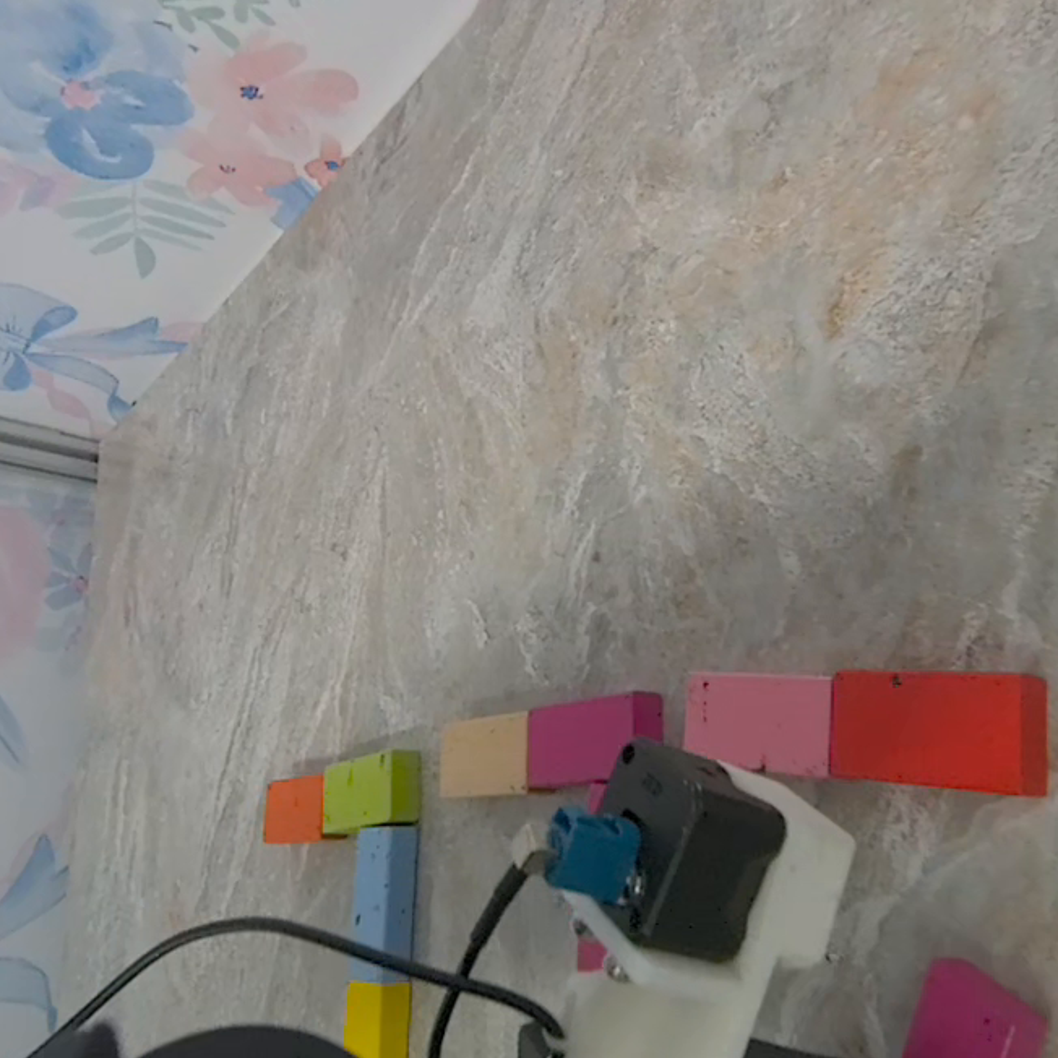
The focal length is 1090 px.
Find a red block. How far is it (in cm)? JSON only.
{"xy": [922, 727], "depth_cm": 30.9}
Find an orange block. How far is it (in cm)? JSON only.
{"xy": [296, 802], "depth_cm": 55.3}
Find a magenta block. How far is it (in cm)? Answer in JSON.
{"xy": [576, 734], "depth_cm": 41.4}
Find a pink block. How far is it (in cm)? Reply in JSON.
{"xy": [977, 1037], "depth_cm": 27.9}
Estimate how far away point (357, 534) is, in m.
0.593
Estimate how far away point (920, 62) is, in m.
0.381
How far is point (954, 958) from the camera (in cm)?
29.4
